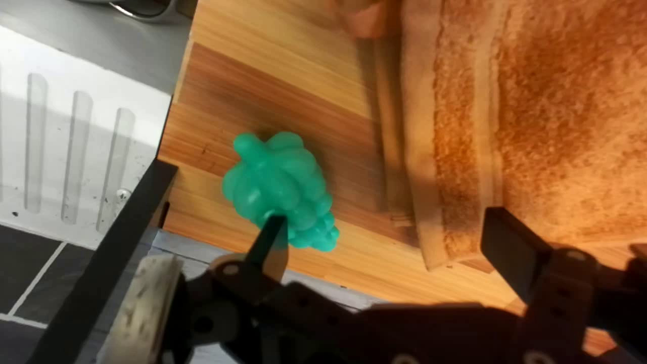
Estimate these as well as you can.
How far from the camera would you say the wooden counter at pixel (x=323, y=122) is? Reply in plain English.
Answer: In this image, the depth of the wooden counter at pixel (x=323, y=122) is roughly 17.0 centimetres.
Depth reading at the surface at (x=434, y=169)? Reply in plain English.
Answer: The surface at (x=434, y=169) sits 15.7 centimetres from the camera.
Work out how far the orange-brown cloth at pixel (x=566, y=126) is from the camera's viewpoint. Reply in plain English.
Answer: The orange-brown cloth at pixel (x=566, y=126) lies at roughly 14.6 centimetres from the camera.
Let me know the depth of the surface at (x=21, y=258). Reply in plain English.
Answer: In camera coordinates, the surface at (x=21, y=258) has a depth of 19.7 centimetres.
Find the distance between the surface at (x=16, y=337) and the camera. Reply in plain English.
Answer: In camera coordinates, the surface at (x=16, y=337) has a depth of 17.0 centimetres.
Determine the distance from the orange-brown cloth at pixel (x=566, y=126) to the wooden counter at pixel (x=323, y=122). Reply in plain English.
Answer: The orange-brown cloth at pixel (x=566, y=126) and the wooden counter at pixel (x=323, y=122) are 9.9 centimetres apart.
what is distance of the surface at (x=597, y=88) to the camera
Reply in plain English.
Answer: The estimated depth of the surface at (x=597, y=88) from the camera is 13.8 centimetres.
